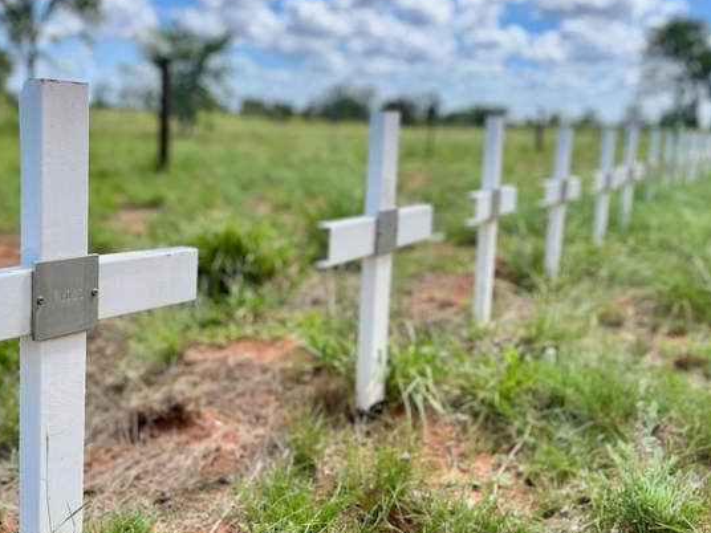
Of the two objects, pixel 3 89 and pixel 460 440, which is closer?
pixel 460 440

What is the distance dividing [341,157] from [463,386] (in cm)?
1213

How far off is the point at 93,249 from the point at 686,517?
3.97m

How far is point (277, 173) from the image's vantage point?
9876 millimetres

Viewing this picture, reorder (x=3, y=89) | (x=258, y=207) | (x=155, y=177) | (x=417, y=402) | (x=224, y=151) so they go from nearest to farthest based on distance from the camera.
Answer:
(x=417, y=402), (x=258, y=207), (x=155, y=177), (x=224, y=151), (x=3, y=89)

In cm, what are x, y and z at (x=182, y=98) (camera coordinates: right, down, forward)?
(-496, -480, 2037)

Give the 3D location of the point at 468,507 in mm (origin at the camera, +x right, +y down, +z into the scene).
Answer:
(298, 635, 1903)

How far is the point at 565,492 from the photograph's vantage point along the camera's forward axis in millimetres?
2016

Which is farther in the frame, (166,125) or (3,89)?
(3,89)

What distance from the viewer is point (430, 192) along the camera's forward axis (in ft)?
25.2

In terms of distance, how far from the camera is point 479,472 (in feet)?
7.16

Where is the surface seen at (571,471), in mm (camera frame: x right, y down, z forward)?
(630, 601, 2127)

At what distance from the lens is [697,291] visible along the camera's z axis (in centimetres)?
384

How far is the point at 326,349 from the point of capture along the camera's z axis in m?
2.78

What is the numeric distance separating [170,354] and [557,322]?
1.72 m

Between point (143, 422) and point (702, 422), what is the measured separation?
1.86 m

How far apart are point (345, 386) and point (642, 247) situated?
10.8 ft

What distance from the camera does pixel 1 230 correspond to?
5.58m

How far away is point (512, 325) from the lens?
11.2ft

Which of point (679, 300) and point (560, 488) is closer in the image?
point (560, 488)

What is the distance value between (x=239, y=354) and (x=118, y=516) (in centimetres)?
133

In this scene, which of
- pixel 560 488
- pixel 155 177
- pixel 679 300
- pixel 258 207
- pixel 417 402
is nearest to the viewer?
pixel 560 488

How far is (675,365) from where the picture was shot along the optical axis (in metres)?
3.13
